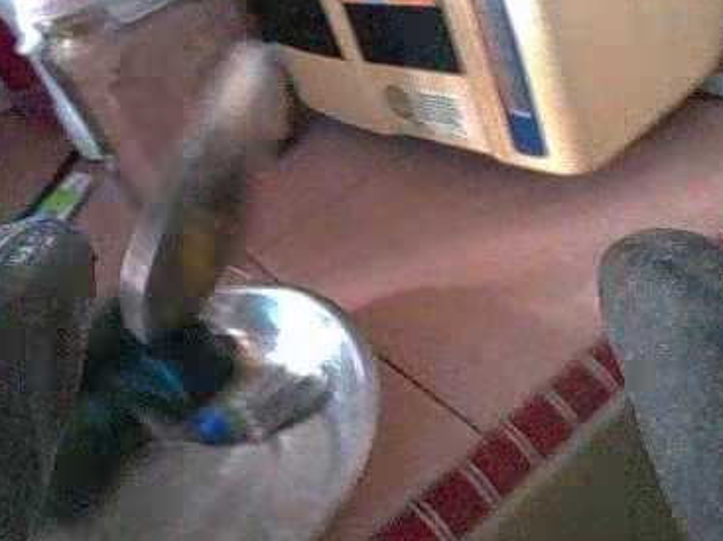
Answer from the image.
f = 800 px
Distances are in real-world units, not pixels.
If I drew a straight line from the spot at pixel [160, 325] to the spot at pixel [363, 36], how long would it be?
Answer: 23.6 centimeters.
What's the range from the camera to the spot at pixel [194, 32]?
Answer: 41.6 centimeters.
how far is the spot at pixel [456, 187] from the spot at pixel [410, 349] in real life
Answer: 10.4 centimeters.
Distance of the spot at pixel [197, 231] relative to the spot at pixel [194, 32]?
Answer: 28.8 centimeters.
